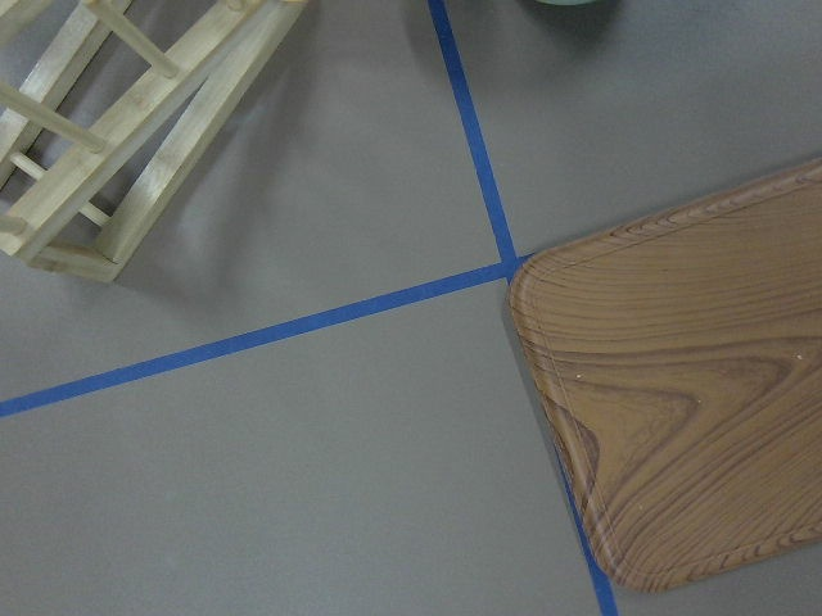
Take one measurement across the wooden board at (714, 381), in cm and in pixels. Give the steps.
Real span ~ 21.0 cm
Endpoints: (659, 216), (772, 554)
Apparent span = sqrt((772 - 659)**2 + (554 - 216)**2) = 356 px
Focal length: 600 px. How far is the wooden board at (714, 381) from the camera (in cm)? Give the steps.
Depth = focal length * real span / apparent span = 600 * 21.0 / 356 = 35.4 cm
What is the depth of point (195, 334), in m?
0.387
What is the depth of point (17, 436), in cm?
39.3
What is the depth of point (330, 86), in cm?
38.7
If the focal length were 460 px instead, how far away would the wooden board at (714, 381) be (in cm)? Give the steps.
Depth = focal length * real span / apparent span = 460 * 21.0 / 356 = 27.1 cm
